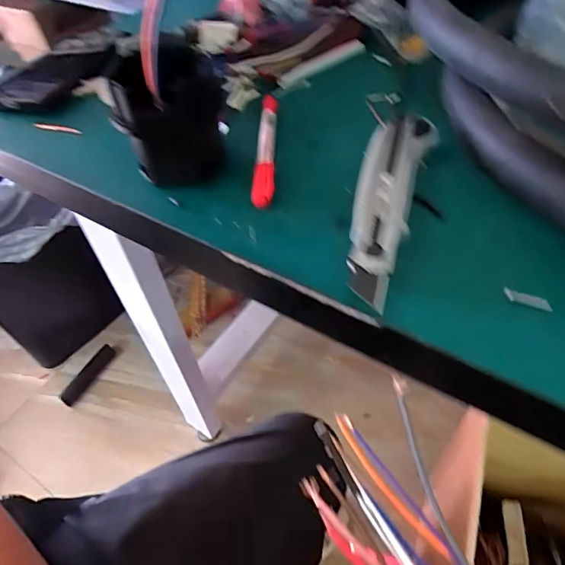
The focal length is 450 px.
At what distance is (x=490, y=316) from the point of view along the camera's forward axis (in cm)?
23.8

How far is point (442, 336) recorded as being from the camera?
22.9 centimetres

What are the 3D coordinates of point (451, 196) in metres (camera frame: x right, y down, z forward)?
(0.110, -0.056, 0.291)

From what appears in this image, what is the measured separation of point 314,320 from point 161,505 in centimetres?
27.8

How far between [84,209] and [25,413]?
99.0 centimetres

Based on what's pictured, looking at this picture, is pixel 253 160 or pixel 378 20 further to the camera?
pixel 378 20

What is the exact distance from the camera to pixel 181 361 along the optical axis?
727 mm

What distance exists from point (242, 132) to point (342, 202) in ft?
0.362

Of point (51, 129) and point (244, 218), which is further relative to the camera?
point (51, 129)

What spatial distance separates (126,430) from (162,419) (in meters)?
0.089

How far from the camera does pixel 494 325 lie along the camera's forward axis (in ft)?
0.771

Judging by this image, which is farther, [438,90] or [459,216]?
[438,90]

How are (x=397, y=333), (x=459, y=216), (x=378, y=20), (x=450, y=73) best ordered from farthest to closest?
(x=378, y=20)
(x=450, y=73)
(x=459, y=216)
(x=397, y=333)

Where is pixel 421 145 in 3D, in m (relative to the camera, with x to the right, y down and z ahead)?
(0.097, -0.096, 0.313)

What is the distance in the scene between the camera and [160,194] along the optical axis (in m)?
0.318

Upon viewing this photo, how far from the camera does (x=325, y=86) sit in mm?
413

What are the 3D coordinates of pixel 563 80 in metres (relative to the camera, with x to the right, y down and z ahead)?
(0.179, -0.128, 0.284)

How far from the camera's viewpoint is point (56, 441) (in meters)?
1.076

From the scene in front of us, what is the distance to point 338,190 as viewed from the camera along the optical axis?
0.313 meters

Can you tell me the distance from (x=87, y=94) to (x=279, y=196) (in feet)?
0.760

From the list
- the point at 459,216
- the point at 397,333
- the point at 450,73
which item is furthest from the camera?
the point at 450,73

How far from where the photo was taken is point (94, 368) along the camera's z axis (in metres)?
1.172

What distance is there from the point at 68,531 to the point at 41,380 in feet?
2.904
